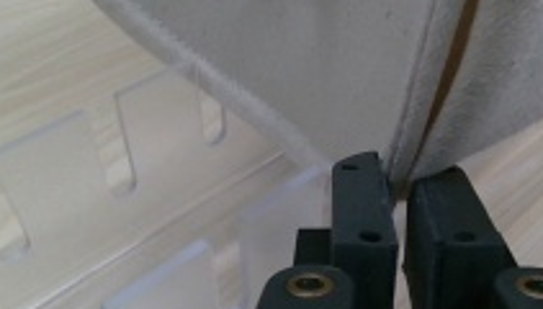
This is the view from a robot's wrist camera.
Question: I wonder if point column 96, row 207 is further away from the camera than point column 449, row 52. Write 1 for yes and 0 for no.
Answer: 1

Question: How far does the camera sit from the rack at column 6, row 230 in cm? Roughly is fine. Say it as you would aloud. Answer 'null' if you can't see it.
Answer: twenty centimetres

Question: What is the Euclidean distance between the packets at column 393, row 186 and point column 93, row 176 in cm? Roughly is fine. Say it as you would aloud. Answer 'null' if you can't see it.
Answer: null

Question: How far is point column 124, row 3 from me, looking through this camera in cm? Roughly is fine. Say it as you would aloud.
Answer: nineteen centimetres

